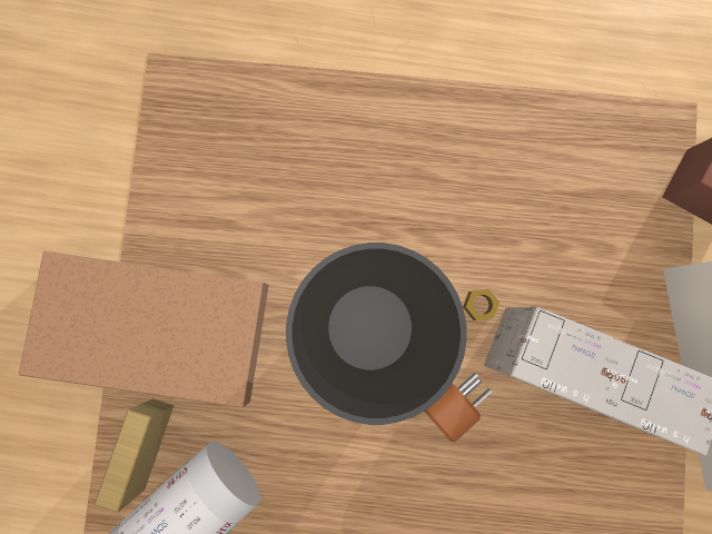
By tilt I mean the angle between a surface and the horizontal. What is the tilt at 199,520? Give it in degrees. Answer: 13
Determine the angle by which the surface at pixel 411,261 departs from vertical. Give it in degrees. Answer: 9
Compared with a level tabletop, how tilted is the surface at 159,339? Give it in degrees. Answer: 0
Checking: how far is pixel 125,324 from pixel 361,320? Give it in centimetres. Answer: 14.7
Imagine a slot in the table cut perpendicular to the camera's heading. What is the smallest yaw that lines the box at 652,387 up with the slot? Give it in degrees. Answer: 22
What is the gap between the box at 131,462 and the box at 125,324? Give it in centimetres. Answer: 0.7
